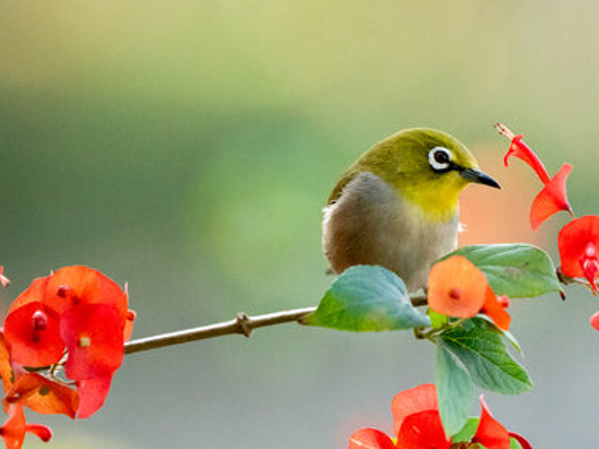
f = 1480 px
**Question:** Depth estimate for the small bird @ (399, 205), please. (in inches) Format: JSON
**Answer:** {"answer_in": 15.2}

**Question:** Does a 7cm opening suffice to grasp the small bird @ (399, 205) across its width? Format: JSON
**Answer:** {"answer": true}

